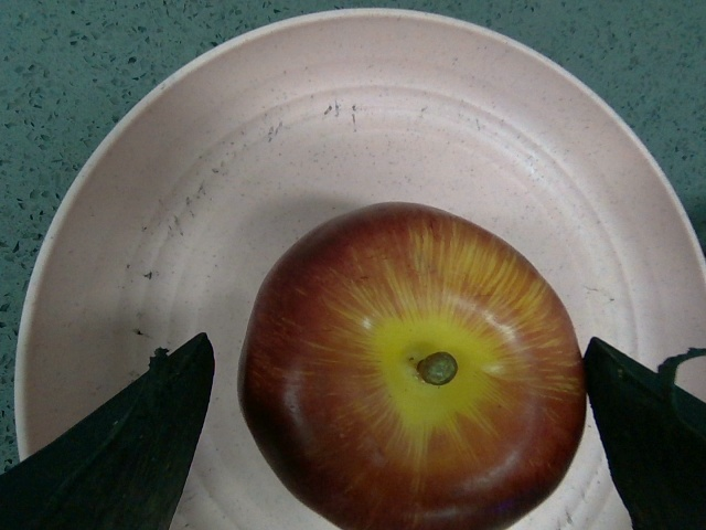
Prompt: distance from camera to the spot at (457, 209)? Measure in mm.
Response: 170

Prompt: what depth is the spot at (242, 377) at
Measure in mm.
Response: 91

Prompt: Depth estimate for the spot at (510, 211), please. Measure in mm.
Response: 176

Prompt: what is distance of the spot at (361, 96) to the camera
Measure in mm.
Response: 157

Prompt: Does the camera see the spot at (36, 210) from a shorter distance than the spot at (56, 455)?
Response: no

Prompt: please estimate depth for the spot at (25, 468)
Measure in mm.
Response: 62

